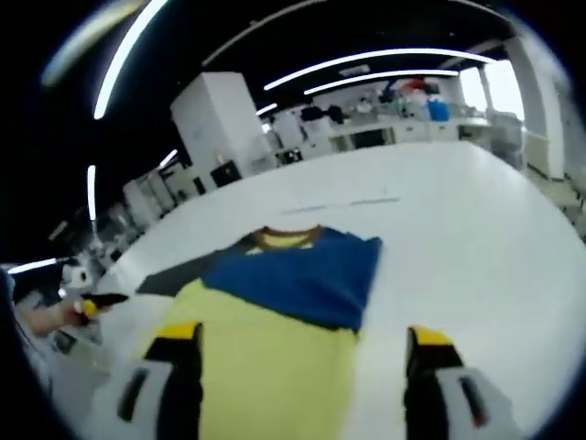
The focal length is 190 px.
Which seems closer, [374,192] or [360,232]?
[360,232]

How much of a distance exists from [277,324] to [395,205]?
0.997 ft

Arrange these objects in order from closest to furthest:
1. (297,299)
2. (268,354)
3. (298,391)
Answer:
(298,391)
(268,354)
(297,299)

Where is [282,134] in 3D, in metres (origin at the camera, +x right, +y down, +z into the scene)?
(-0.250, -1.349, 2.237)

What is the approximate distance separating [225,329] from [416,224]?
0.332 metres

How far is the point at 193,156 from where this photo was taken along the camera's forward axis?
2712mm

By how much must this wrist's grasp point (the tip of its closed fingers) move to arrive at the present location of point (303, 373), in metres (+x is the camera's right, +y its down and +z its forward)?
(-0.010, 0.075, 0.024)

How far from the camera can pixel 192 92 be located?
1993 millimetres

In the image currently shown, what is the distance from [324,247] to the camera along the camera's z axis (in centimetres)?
30.3

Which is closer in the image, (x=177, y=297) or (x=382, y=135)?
(x=177, y=297)

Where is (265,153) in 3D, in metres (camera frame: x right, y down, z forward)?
(-0.504, -1.191, 2.500)

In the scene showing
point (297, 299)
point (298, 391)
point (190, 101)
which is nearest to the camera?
point (298, 391)

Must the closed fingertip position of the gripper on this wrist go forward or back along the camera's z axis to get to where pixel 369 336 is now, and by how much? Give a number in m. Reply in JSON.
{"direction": "forward", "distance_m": 0.037}

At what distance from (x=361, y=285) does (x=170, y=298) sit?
0.383m

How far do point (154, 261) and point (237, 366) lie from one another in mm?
631

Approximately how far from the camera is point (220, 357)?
0.621ft

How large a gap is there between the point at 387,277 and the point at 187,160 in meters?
3.663

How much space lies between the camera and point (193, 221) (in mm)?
803

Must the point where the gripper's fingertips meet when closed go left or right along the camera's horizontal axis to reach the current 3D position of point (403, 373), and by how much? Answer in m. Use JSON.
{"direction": "right", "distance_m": 0.078}

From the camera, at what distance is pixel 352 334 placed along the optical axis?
166mm

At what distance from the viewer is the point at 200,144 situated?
100.19 inches

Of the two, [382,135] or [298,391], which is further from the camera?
[382,135]

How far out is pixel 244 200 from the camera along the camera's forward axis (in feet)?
2.495

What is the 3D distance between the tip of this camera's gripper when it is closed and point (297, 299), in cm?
10.8

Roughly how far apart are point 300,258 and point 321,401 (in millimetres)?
213

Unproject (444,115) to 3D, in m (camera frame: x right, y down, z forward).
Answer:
(1.713, -1.475, 1.464)

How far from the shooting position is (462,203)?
26.8 cm
